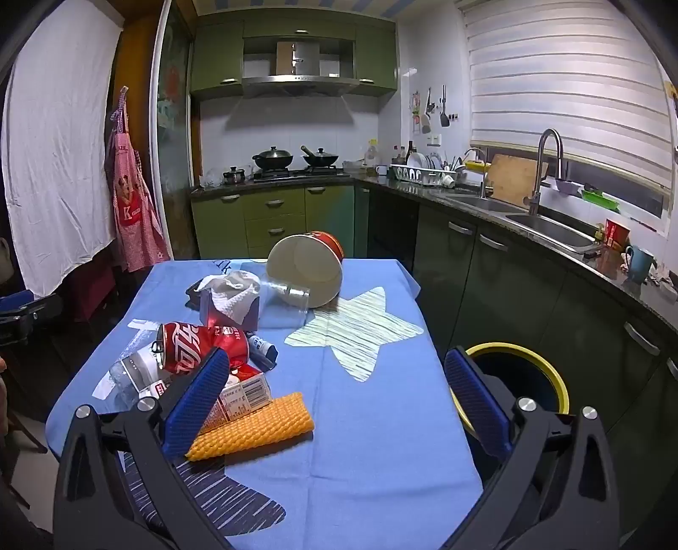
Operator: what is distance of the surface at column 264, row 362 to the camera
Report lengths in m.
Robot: 0.337
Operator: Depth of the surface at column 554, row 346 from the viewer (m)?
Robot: 0.569
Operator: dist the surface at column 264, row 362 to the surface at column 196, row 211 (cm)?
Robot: 175.4
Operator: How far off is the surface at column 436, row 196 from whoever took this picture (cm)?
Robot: 117.9
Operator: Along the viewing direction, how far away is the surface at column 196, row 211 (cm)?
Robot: 169.4
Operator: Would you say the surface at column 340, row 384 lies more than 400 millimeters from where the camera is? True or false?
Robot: False
